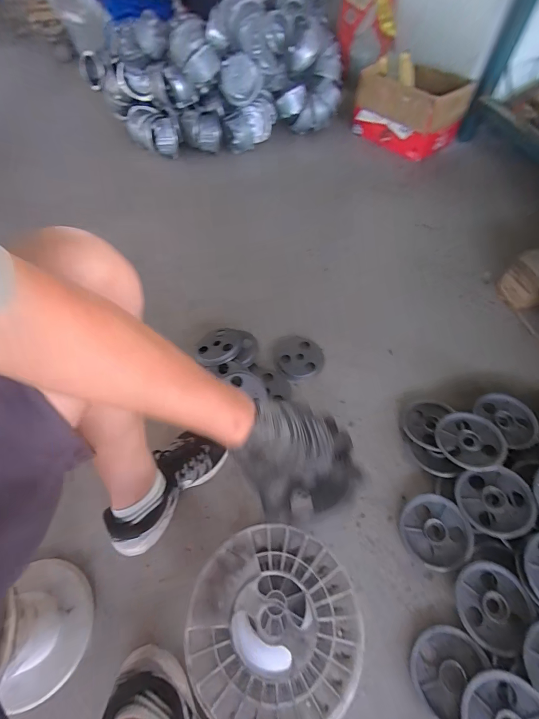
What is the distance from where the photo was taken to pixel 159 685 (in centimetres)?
46.3

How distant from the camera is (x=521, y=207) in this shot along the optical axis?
1.042 metres

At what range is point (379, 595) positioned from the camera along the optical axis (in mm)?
587

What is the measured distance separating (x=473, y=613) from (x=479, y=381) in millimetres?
471

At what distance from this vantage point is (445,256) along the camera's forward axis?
1080mm

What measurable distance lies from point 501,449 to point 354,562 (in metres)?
0.359

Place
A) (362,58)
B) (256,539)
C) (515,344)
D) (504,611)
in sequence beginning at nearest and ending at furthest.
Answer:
(256,539) < (504,611) < (515,344) < (362,58)

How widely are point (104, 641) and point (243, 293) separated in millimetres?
908

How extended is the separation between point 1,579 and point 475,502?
730 millimetres

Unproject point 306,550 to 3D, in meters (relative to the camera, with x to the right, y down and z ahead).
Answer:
(0.047, 0.245, 0.428)

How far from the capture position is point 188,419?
1.019 feet

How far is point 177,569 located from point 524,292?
41.23 inches

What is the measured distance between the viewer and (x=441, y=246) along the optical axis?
1.091 m

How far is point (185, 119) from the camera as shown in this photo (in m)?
1.290

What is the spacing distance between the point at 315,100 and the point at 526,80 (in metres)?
0.763

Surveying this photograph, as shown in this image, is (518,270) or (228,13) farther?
(228,13)

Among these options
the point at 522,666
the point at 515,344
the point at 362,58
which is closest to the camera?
the point at 522,666

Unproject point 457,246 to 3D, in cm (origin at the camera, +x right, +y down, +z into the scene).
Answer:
(60.9, -36.6, 107.7)

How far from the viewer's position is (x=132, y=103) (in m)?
1.403

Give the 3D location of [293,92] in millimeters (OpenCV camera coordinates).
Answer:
(93, -1024, 1279)

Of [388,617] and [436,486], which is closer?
[388,617]

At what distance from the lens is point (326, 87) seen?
1348mm

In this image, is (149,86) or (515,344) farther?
(149,86)
